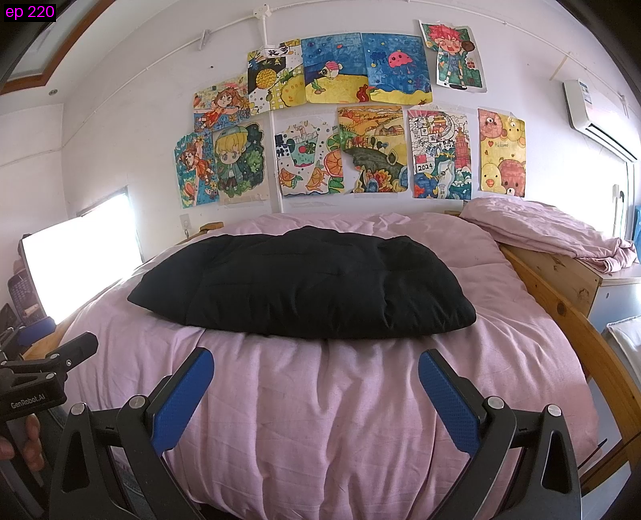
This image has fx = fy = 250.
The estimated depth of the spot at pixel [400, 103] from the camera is 72.9 centimetres.
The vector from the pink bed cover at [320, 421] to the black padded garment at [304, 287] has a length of 15.5 centimetres.
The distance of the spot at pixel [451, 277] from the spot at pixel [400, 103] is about 81.5 centimetres.
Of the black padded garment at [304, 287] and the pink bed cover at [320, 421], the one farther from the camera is the black padded garment.
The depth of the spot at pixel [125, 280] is 46.0 centimetres.
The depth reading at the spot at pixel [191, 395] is 8.3 centimetres.
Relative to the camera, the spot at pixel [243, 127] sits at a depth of 87.8 centimetres.
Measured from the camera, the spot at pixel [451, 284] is 27.7 centimetres away.
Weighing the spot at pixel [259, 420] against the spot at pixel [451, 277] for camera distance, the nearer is the spot at pixel [259, 420].
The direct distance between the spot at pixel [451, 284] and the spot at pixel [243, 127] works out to 101.0 centimetres.
